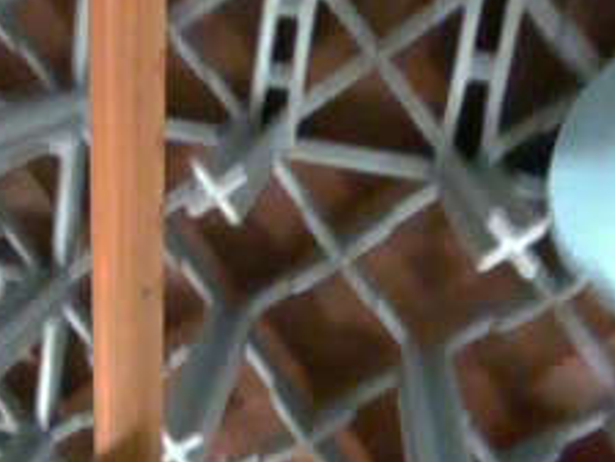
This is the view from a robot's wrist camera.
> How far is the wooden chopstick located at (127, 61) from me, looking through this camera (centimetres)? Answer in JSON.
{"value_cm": 8}
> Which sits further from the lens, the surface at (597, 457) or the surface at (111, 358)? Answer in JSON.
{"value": "surface at (597, 457)"}
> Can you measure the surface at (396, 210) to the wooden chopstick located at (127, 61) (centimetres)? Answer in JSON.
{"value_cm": 17}
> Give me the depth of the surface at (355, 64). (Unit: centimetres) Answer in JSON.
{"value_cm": 24}
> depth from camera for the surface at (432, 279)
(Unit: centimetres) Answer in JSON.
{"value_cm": 25}
